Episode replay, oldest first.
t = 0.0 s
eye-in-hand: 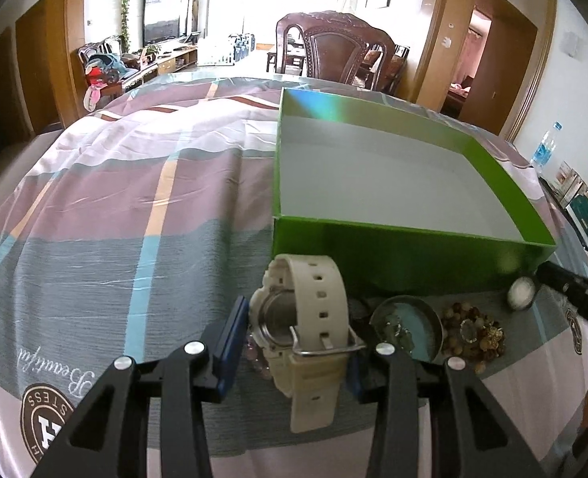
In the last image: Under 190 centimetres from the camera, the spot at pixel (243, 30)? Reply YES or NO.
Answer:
NO.
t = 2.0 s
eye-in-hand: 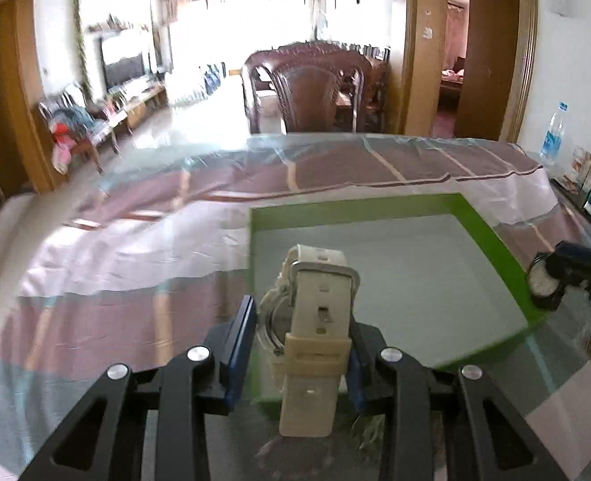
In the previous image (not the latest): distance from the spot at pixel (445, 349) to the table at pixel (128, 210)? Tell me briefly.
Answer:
About 28.6 centimetres apart.
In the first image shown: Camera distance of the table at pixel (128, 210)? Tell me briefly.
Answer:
18.7 centimetres.
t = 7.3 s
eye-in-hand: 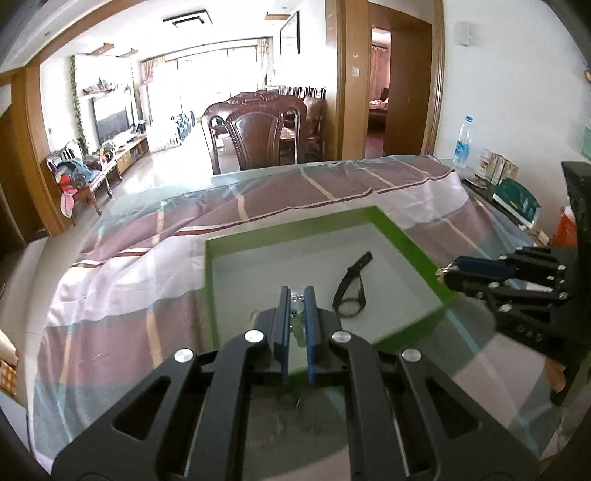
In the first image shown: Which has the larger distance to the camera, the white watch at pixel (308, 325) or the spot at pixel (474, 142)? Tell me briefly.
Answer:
The spot at pixel (474, 142) is the farther one.
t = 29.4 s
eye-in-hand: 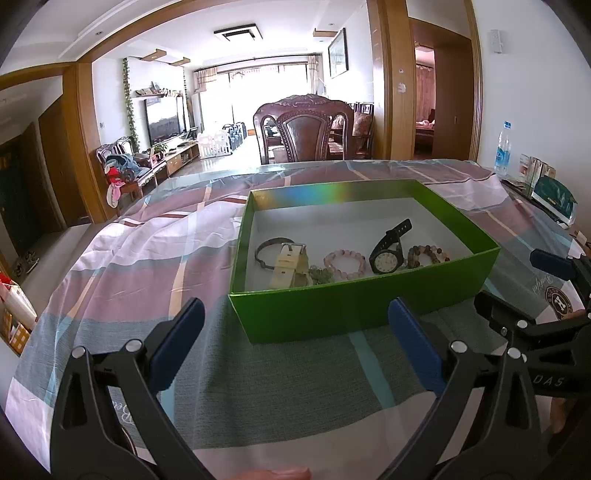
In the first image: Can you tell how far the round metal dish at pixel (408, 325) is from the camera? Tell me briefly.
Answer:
It's about 15.5 centimetres away.
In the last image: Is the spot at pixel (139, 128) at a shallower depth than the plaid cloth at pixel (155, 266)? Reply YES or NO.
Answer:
NO.
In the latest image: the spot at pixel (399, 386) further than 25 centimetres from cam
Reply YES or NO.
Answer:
NO.
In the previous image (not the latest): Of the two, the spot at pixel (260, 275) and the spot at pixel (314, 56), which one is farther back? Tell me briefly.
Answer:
The spot at pixel (314, 56) is more distant.
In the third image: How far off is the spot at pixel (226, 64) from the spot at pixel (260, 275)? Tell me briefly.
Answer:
Roughly 569.9 centimetres.
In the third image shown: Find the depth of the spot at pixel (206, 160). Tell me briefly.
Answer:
It's roughly 295.7 centimetres from the lens.
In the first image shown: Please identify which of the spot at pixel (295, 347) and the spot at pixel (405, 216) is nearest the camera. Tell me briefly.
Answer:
The closer one is the spot at pixel (295, 347).
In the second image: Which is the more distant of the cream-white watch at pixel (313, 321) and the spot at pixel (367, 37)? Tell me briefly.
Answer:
The spot at pixel (367, 37) is further.
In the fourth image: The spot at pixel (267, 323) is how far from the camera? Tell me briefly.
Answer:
About 17.6 centimetres from the camera.
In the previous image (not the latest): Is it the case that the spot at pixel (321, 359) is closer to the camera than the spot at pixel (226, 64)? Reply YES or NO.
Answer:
YES.
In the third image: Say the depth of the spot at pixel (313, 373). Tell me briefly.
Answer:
Depth: 6.7 centimetres.
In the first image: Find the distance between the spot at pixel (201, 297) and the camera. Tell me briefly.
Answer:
The camera is 13.6 centimetres from the spot at pixel (201, 297).
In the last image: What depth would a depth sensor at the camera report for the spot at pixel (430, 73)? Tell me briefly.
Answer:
Maybe 390.9 centimetres.
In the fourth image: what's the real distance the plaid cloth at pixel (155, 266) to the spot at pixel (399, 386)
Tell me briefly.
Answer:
Close to 34.8 centimetres.
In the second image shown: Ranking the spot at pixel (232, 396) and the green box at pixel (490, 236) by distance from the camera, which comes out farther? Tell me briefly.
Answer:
The more distant is the green box at pixel (490, 236).
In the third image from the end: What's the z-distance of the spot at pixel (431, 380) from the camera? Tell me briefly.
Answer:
About 6.7 centimetres from the camera.
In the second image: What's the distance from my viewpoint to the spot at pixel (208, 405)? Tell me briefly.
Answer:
The camera is 6.3 centimetres from the spot at pixel (208, 405).
